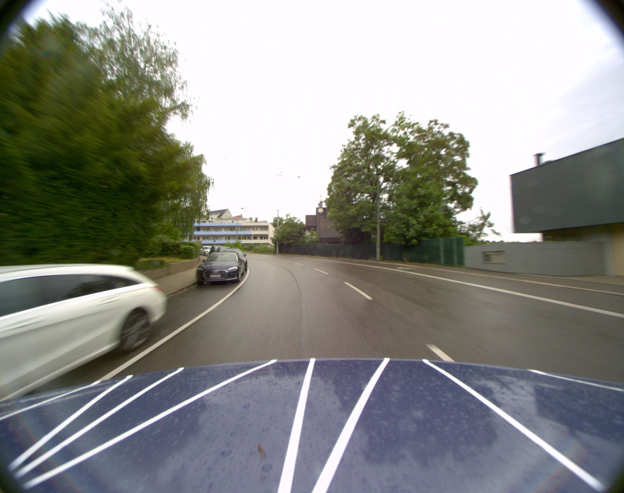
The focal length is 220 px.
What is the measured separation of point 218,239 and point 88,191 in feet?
224

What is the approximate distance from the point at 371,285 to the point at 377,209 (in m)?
13.8

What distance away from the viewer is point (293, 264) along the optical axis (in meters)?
19.5

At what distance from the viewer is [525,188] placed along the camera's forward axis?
12181 mm

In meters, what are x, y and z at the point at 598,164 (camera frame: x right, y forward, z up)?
(12.59, 9.66, 3.73)

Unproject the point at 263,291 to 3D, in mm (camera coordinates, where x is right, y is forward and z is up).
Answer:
(-1909, 8448, -1651)

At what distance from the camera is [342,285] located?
9.13 m

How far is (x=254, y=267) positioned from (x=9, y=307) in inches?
615

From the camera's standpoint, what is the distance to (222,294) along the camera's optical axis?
8.19 m

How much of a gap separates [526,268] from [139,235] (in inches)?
641

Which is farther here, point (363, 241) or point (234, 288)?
point (363, 241)

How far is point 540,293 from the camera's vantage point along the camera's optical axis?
665 cm

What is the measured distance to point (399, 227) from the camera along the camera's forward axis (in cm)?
1749

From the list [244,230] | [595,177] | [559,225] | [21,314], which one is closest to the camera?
[21,314]

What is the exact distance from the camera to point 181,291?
27.3ft

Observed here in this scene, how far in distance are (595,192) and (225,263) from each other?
55.5 feet

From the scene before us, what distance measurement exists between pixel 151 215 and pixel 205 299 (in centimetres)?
439

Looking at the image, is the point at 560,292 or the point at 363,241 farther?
the point at 363,241

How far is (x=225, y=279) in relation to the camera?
30.5 feet

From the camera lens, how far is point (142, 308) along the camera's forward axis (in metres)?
3.67

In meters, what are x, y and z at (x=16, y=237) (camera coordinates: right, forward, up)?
(-6.71, 4.96, 0.25)

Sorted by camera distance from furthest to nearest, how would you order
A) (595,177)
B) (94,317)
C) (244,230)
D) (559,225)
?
1. (244,230)
2. (559,225)
3. (595,177)
4. (94,317)

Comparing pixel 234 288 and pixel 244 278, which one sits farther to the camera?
pixel 244 278
